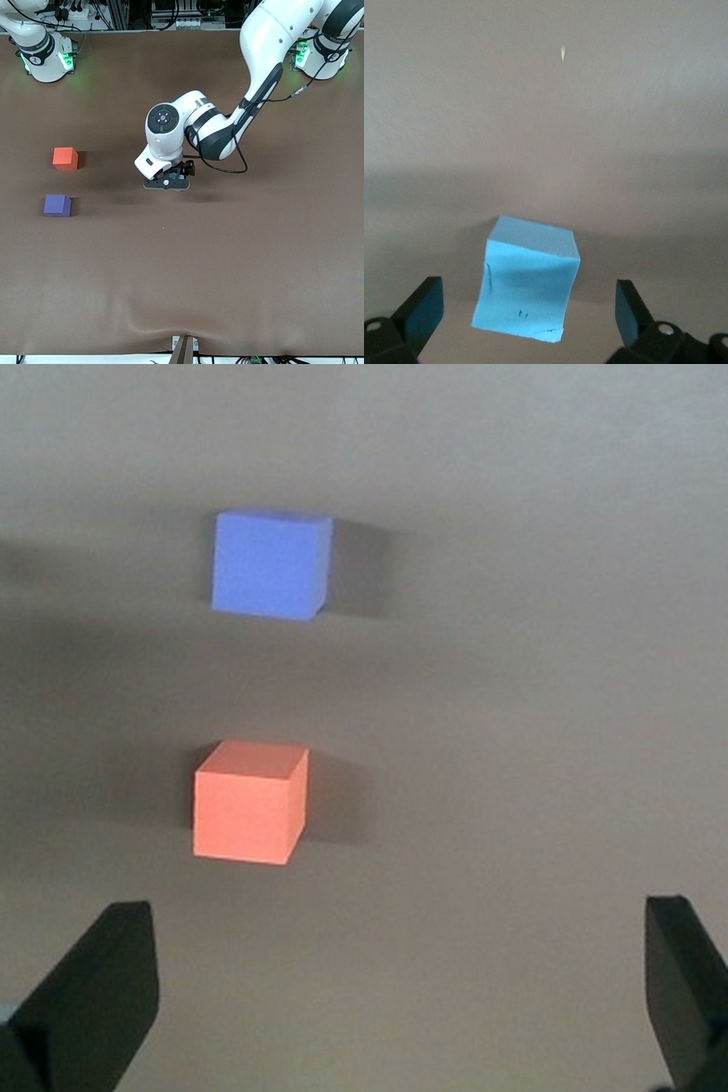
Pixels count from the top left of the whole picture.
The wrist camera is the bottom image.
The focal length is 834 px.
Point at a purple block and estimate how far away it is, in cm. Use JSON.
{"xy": [274, 565], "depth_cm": 50.3}
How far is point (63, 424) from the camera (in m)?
0.553
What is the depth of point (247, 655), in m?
0.582
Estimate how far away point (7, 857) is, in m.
0.625
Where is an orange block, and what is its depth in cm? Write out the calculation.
Position in the image: (252, 799)
Edges: (244, 860), (255, 742)
Size in the image = √((255 - 244)² + (860 - 742)²) = 119 px
Actual size ≈ 8.0 cm
Distance = focal length × actual size / size in the image = 834 × 8.0 / 119 = 56.1 cm
